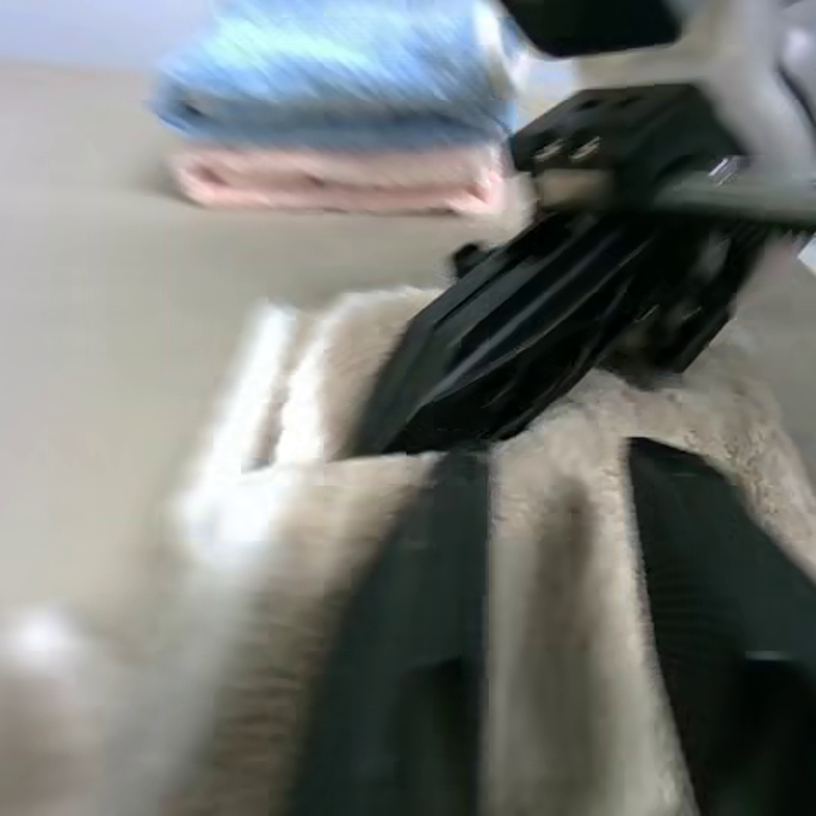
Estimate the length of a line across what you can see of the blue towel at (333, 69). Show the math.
Physical span ≈ 14.8 cm
Endpoints: (162, 69), (513, 69)
Span in pixels = 513 − 162 = 351 px
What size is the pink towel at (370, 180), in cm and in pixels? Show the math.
Physical span ≈ 15.8 cm
Endpoints: (178, 180), (503, 180)
Span in pixels = 503 − 178 = 325 px
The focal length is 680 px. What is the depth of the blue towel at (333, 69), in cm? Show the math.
Distance from the camera = focal length × physical span ÷ span in pixels = 680 × 14.8 ÷ 351 = 28.7 cm
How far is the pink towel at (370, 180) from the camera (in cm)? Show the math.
Distance from the camera = focal length × physical span ÷ span in pixels = 680 × 15.8 ÷ 325 = 33.1 cm
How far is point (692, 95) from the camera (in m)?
0.136
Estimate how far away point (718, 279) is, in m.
0.143
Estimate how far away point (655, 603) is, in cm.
8.2
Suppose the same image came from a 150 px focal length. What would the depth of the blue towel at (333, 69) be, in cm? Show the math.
Distance from the camera = focal length × physical span ÷ span in pixels = 150 × 14.8 ÷ 351 = 6.3 cm
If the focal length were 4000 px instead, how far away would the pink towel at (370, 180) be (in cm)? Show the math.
Distance from the camera = focal length × physical span ÷ span in pixels = 4000 × 15.8 ÷ 325 = 194.5 cm
